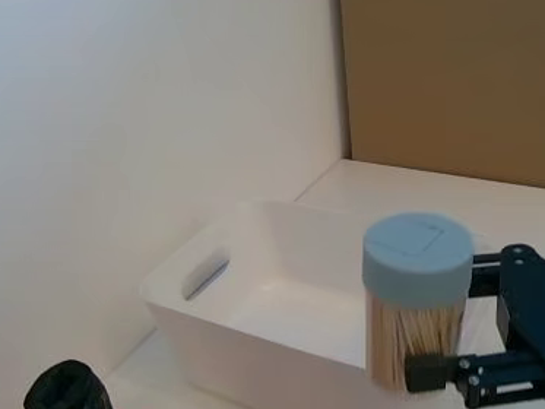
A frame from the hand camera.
- required jaw opening for the lid at 415,253: 4.7 cm
